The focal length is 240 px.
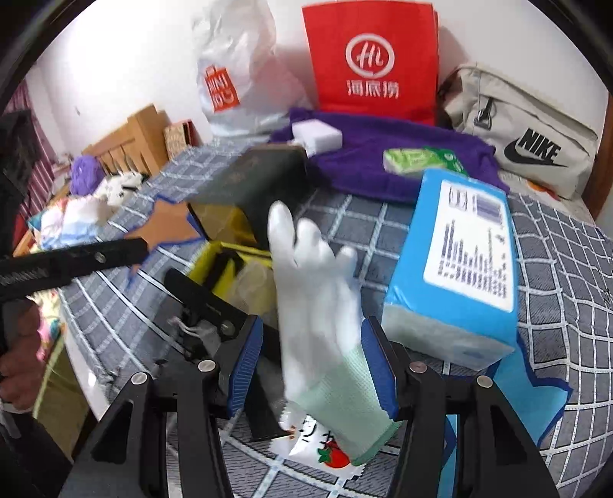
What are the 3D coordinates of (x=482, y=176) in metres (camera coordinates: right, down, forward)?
(0.231, -0.114, 0.244)

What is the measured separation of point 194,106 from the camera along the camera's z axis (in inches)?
24.13

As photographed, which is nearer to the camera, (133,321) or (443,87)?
(133,321)

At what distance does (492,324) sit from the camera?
99mm

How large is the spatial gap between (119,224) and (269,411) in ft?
1.26

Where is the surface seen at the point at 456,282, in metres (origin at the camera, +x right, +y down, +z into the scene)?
(0.084, 0.012, 0.118)

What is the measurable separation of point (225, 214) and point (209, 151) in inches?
12.83

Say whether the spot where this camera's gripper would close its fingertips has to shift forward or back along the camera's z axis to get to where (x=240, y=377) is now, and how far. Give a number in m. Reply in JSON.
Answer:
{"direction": "back", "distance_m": 0.053}

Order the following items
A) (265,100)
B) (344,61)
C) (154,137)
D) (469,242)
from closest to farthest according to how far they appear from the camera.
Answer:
1. (469,242)
2. (344,61)
3. (265,100)
4. (154,137)

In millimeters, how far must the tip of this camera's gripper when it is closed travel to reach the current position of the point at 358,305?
41

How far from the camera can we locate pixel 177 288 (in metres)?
0.17

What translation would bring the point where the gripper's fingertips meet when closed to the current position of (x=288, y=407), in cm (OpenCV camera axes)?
(-1.6, 5.8, 0.2)

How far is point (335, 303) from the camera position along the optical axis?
153 millimetres

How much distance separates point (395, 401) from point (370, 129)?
421 millimetres

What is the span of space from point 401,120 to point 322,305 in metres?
0.36

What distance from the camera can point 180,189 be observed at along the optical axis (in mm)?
345

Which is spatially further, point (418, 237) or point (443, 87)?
point (443, 87)

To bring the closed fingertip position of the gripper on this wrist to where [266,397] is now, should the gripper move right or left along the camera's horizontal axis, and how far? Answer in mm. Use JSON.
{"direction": "left", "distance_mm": 31}

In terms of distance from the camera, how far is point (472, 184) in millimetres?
169

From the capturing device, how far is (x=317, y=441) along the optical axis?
0.11 m

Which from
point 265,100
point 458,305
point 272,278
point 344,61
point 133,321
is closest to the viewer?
point 458,305

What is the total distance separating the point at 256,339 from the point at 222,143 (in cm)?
47.5

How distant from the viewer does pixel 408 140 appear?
1.126 ft

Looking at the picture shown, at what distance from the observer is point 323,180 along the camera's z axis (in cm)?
26.7

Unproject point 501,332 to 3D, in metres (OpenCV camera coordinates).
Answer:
(0.105, 0.039, 0.095)

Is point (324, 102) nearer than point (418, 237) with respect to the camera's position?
No

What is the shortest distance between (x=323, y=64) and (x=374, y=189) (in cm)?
29.7
